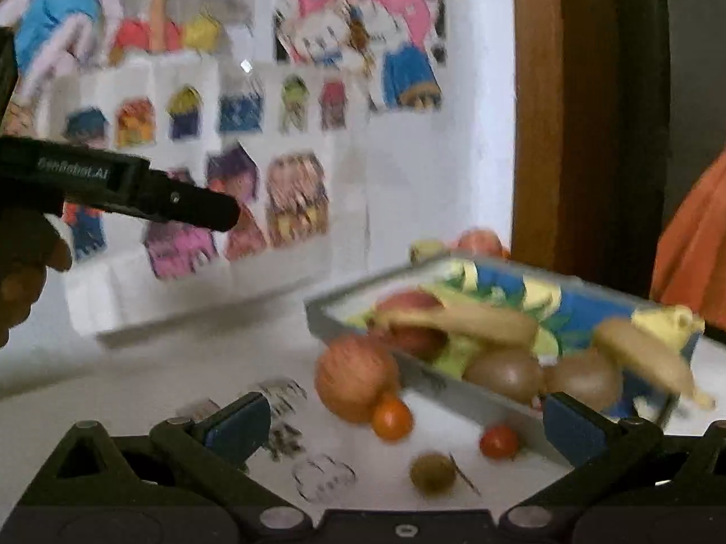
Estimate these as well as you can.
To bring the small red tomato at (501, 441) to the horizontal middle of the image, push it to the left.
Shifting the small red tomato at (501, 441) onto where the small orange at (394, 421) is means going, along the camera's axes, 7.3 centimeters to the left, 1.1 centimeters up and 1.8 centimeters forward.
